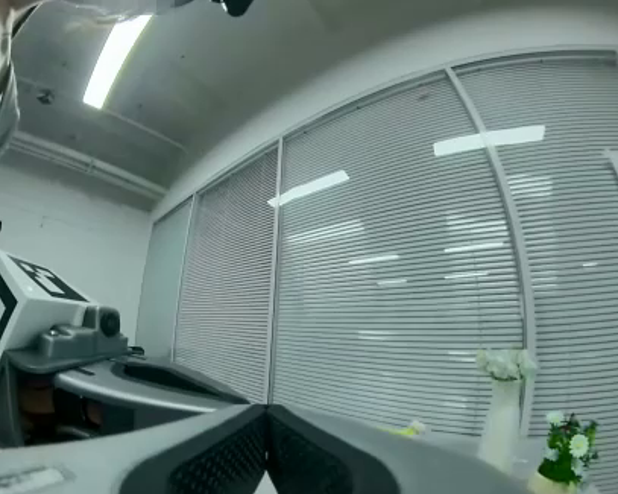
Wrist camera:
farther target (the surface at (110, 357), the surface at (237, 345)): surface at (237, 345)
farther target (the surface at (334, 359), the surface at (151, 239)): surface at (151, 239)
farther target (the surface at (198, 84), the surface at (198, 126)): surface at (198, 126)
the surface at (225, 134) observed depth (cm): 223
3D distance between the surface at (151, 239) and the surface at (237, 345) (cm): 235
